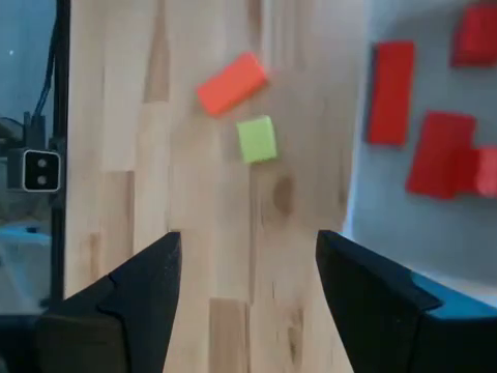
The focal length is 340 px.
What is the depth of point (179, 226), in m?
0.330
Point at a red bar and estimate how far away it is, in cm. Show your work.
Position in the image: (395, 53)
Edge pixels: (387, 144), (395, 41)
Span in pixels = sqrt((395 - 387)^2 + (144 - 41)^2) = 103 px
True span: about 7.5 cm
Distance = focal length * true span / span in pixels = 340 * 7.5 / 103 = 24.8 cm
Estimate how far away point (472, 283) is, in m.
0.242
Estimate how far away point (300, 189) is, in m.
0.287
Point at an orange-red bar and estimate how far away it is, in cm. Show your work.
Position in the image: (229, 87)
Edge pixels: (204, 106), (259, 64)
Span in pixels = sqrt((259 - 204)^2 + (106 - 64)^2) = 69 px
True span: about 6.0 cm
Distance = focal length * true span / span in pixels = 340 * 6.0 / 69 = 29.6 cm
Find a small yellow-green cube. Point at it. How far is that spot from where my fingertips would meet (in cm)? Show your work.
Where the fingertips would meet: pixel (253, 245), depth: about 10.9 cm
Small yellow-green cube: pixel (254, 130), depth: about 28.5 cm
Forward = object depth - fingertip depth = 28.5 - 10.9 = 17.6 cm
Right of the fingertips: about 1.8 cm
Down from the fingertips: about -6.8 cm
Distance = sqrt(forward^2 + right^2 + down^2) = sqrt(17.6^2 + 1.8^2 + (-6.8)^2) = 19.0 cm
